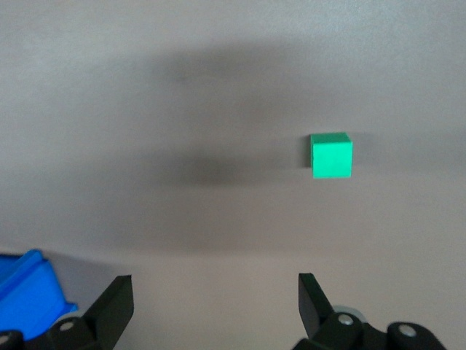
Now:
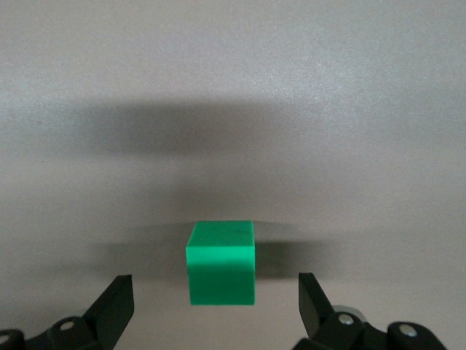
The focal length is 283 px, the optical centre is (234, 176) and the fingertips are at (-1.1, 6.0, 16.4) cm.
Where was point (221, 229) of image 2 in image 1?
[329, 137]
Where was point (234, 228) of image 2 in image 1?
[335, 135]
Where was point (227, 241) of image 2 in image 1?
[336, 141]
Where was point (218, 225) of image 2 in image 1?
[326, 135]
